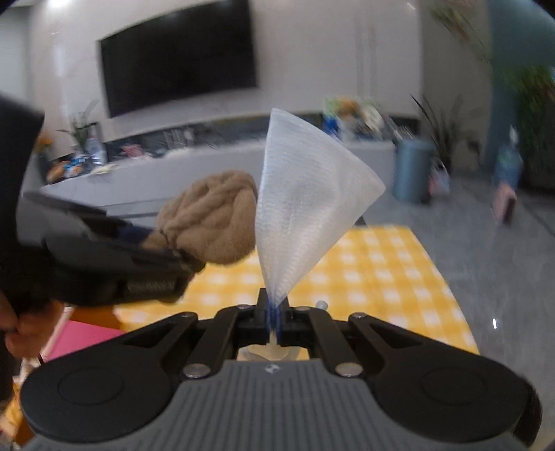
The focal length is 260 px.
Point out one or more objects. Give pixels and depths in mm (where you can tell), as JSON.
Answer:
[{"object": "wall screen", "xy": [177, 56], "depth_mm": 1341}, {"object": "white mesh cloth", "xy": [305, 215]}, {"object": "pink sheet", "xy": [80, 338], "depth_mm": 227}, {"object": "yellow checked cloth", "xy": [375, 263], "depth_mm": 480}, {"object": "long low white cabinet", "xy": [173, 180], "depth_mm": 1687}]

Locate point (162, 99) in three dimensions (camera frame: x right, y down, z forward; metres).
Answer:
(-0.770, -0.933, 1.518)

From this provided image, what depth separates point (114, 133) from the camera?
1.727 meters

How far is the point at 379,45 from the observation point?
4.358ft

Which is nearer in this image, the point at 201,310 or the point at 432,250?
the point at 201,310

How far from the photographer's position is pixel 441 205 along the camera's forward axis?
4.731 ft

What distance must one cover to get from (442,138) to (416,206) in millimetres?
636

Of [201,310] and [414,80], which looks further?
[414,80]

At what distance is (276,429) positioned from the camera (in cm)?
4.1

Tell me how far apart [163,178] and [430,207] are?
1.788 m

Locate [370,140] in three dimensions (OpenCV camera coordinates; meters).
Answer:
(0.654, -0.625, 1.591)

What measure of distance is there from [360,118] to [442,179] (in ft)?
2.283

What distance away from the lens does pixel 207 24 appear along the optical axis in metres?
1.219

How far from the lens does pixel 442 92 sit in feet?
4.783

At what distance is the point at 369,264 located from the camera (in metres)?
0.479

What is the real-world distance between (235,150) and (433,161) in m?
1.336

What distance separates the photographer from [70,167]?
5.593 ft

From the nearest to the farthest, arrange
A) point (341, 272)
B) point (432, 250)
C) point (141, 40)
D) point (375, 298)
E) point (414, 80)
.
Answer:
1. point (375, 298)
2. point (341, 272)
3. point (432, 250)
4. point (141, 40)
5. point (414, 80)
